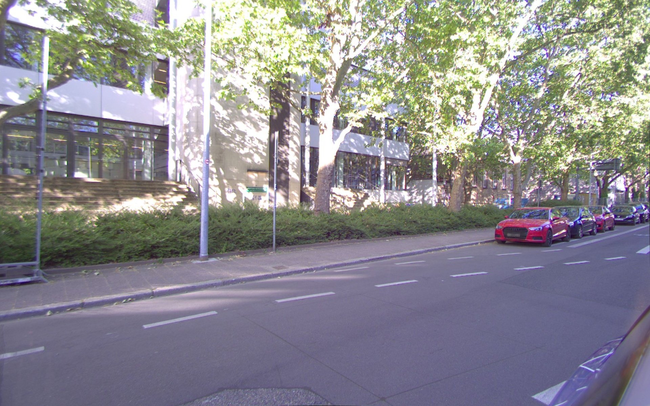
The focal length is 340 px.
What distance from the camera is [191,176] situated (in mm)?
16630

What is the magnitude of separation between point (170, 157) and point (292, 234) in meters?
9.45

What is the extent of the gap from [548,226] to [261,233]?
10.1 metres

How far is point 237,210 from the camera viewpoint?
33.3 feet

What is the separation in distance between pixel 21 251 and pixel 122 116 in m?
14.2

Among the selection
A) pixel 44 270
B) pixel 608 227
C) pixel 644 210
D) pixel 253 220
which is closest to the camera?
pixel 44 270

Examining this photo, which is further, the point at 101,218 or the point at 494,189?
the point at 494,189

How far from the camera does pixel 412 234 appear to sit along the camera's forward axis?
44.7 feet

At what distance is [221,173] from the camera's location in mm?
16838

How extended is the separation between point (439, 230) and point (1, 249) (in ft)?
46.6

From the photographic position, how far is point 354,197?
2209 cm

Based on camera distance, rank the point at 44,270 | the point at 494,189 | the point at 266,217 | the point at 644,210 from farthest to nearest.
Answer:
the point at 494,189 → the point at 644,210 → the point at 266,217 → the point at 44,270

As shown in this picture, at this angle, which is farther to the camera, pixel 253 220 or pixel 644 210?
pixel 644 210

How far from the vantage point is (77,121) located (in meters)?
21.0

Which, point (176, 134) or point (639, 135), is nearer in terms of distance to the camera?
point (176, 134)

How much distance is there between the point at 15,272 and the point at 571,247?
1489 centimetres

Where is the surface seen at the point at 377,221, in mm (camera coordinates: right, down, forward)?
(2157, 820, 12813)

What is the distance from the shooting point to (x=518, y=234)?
12358mm

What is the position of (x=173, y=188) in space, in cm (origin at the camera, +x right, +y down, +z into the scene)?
(-679, -47, 1546)

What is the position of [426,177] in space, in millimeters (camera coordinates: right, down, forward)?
(13632, -2706, 43352)

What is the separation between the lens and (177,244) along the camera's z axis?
791cm

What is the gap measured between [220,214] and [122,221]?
8.67ft

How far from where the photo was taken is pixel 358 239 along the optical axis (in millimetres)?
11585
